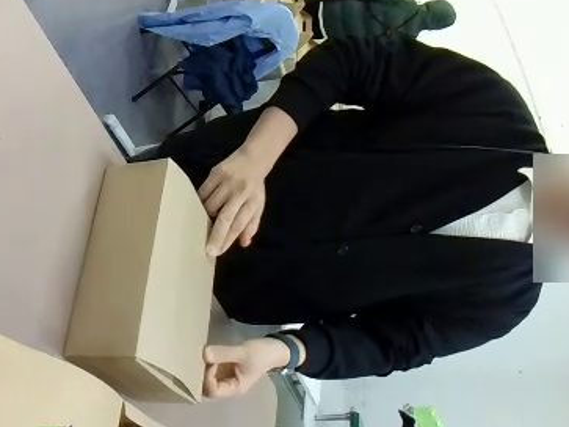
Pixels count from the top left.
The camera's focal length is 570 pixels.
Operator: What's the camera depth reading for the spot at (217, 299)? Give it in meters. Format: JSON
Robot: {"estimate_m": 1.007}
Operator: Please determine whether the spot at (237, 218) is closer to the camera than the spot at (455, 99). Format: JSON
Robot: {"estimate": true}
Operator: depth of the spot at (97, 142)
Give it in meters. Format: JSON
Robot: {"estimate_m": 0.649}
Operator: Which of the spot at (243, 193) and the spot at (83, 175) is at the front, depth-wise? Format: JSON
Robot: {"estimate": "spot at (83, 175)"}
